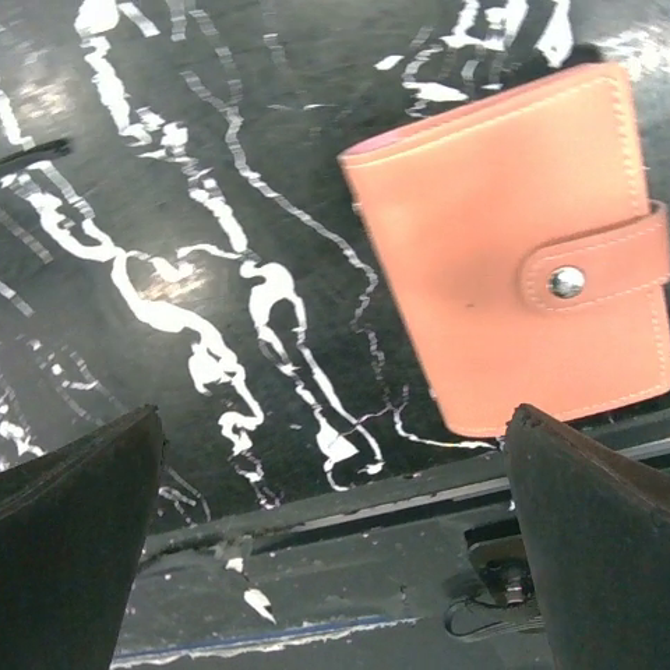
### Would you say the card holder at <518, 229> is wider than 0.2 m? Answer in JSON.
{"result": false}

### Which horizontal direction must the shiny metal snap at <567, 279> itself travel to be centred in the picture? Answer in JSON.
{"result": "left"}

### Right or left: which way would the card holder at <518, 229> need to move to be horizontally centred in the frame? Answer in JSON.
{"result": "left"}

